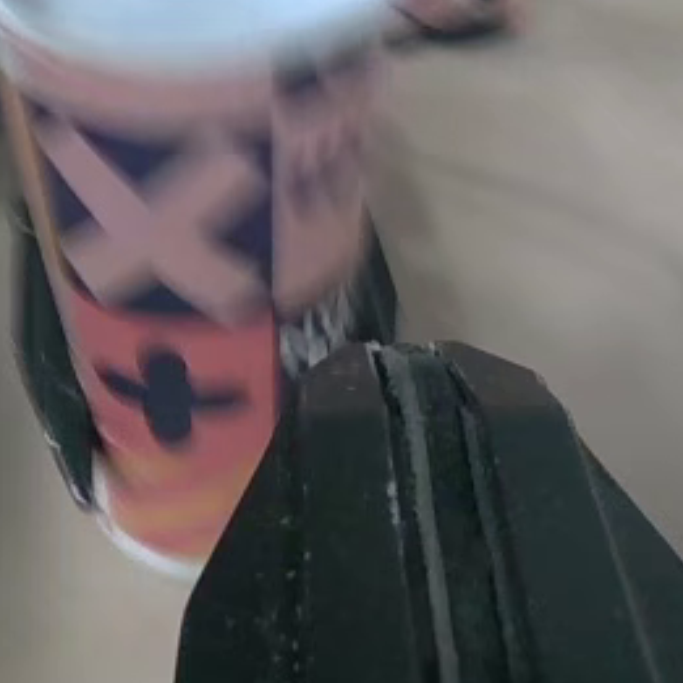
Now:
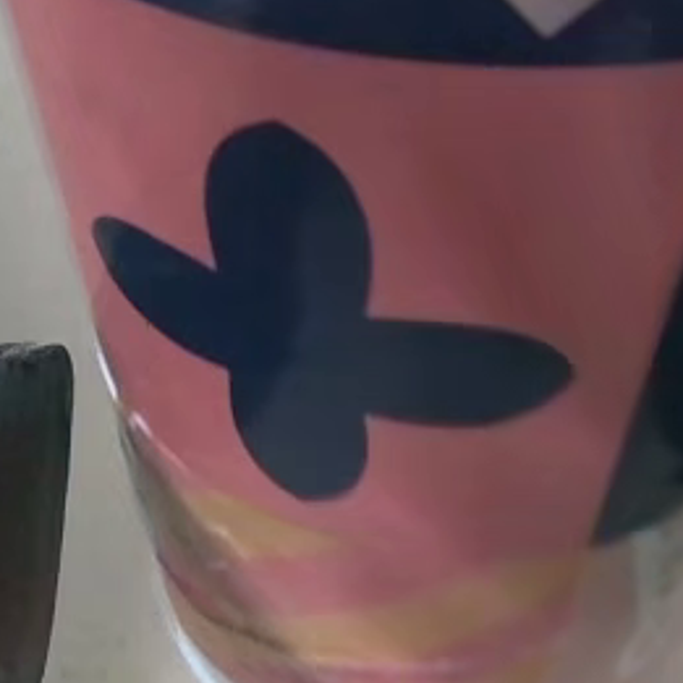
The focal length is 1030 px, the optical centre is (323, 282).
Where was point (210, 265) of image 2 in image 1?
moved
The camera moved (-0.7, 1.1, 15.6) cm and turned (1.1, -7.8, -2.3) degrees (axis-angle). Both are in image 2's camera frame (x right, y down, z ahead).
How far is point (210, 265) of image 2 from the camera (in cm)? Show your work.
In image 1: it moved, so can't triangulate
Depth ≈ 6.4 cm
